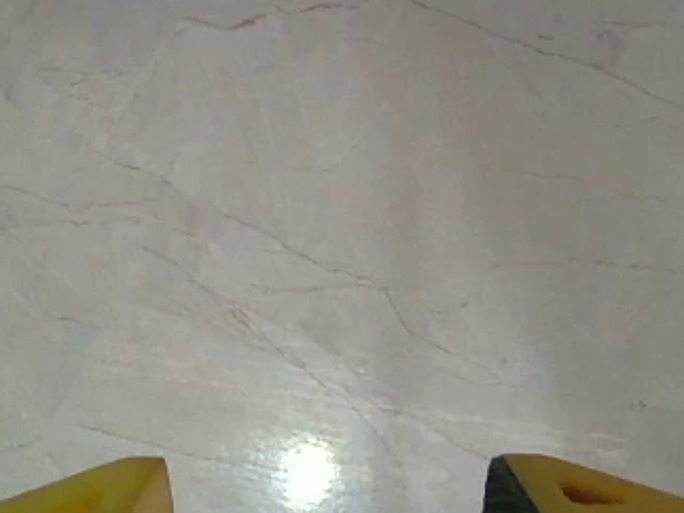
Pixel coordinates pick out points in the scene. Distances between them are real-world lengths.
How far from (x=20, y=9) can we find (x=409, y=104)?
132 millimetres

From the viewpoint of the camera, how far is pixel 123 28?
0.254 metres

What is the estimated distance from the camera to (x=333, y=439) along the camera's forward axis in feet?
0.878

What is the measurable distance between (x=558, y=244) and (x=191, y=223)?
11.2 cm

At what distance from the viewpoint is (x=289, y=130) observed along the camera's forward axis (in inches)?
9.74

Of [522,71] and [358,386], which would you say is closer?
[522,71]

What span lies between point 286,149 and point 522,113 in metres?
0.070

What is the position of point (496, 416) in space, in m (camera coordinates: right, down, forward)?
(0.045, 0.047, 0.251)

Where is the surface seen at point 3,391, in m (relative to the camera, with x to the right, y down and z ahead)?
(-0.121, 0.048, 0.298)

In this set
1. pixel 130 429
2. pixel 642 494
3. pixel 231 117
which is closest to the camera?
pixel 642 494

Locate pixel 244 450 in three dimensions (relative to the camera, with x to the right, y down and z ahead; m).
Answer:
(-0.032, 0.063, 0.277)

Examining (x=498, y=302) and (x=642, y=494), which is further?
(x=498, y=302)

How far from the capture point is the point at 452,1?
227 millimetres

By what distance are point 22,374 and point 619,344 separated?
0.655 feet

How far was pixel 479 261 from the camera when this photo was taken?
24.2 centimetres

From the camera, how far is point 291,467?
274 millimetres

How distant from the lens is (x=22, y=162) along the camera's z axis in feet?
0.901

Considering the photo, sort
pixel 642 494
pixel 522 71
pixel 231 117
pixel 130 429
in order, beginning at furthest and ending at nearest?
pixel 130 429 → pixel 231 117 → pixel 522 71 → pixel 642 494

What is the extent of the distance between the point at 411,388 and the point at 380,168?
0.068 m

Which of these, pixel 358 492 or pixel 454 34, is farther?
pixel 358 492

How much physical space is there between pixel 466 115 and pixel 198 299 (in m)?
0.104

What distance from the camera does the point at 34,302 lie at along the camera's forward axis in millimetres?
286

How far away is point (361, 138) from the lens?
0.795 feet
